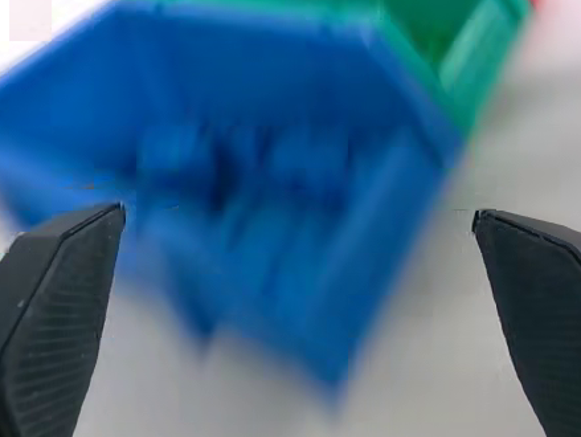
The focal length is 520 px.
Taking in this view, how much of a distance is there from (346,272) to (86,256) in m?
0.10

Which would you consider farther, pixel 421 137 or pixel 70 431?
pixel 421 137

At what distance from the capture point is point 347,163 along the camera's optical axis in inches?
8.51

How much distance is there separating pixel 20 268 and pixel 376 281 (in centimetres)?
12.4

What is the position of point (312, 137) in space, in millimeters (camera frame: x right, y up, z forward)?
(10, 36, 227)

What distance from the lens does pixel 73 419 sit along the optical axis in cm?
7.4

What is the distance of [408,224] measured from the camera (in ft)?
0.62

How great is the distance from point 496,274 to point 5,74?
0.20 meters

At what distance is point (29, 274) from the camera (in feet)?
0.22

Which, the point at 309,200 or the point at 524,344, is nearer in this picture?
the point at 524,344

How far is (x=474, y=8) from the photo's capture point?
0.923 ft

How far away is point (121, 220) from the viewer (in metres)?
0.10

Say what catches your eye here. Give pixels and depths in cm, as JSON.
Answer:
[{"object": "blue bin", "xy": [238, 191], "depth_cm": 24.3}]

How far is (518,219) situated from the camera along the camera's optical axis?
0.09 metres

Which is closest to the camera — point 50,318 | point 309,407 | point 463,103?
point 50,318

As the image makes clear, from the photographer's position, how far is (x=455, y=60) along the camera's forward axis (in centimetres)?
22.8

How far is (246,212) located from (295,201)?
0.02m

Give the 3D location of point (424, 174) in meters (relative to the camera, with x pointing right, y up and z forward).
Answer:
(0.050, 0.017, 0.197)
